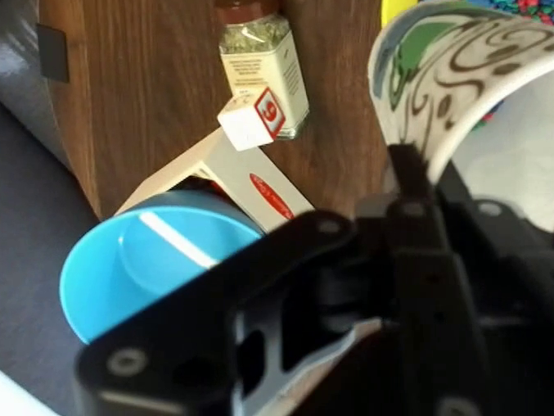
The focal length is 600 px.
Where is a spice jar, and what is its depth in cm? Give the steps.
Pixel: (256, 42)
Endpoints: (226, 72), (296, 54)
Apparent span = √((296 - 226)² + (72 - 54)²) = 72 px
Physical span ≈ 5.2 cm
Distance = focal length × physical span / apparent span = 600 × 5.2 / 72 = 43.3 cm
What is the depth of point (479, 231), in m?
0.12
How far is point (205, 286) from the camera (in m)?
0.10
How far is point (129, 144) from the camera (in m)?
0.55
